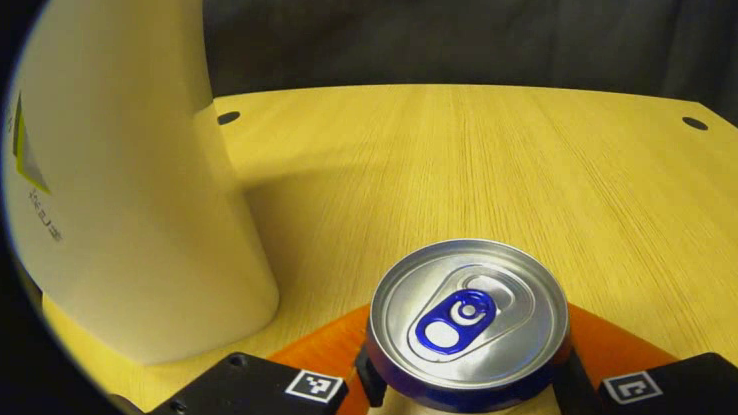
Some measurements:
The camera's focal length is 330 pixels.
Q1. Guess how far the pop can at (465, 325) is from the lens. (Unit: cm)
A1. 9

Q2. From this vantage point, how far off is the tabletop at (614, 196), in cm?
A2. 23

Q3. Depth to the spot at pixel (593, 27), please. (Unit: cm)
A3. 39

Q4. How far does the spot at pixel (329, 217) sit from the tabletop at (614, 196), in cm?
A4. 26

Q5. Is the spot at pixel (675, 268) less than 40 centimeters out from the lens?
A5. yes

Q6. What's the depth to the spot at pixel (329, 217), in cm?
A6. 28

